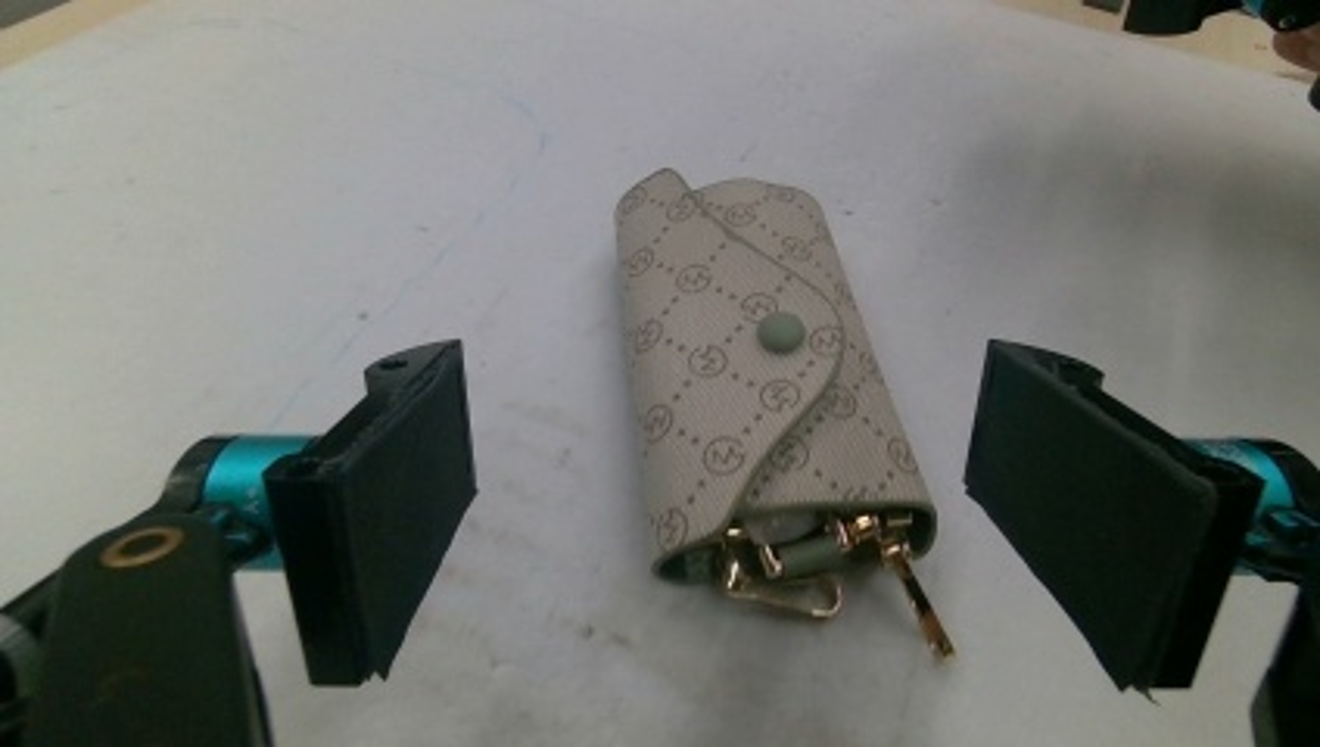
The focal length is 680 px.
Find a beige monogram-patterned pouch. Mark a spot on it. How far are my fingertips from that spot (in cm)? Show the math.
Where the fingertips would meet: pixel (717, 418), depth ≈ 11.4 cm
Beige monogram-patterned pouch: pixel (782, 474), depth ≈ 13.7 cm
Forward = object depth - fingertip depth = 13.7 - 11.4 = 2.3 cm
Right of the fingertips ≈ 1.5 cm
Down from the fingertips ≈ 1.3 cm
Straight-line distance = √(forward² + right² + down²) = √(2.3² + 1.5² + 1.3²) = 3.0 cm
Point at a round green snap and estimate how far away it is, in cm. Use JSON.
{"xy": [782, 331], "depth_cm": 14.9}
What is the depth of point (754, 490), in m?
0.136
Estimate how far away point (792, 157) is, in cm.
24.6
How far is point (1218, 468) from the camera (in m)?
0.066
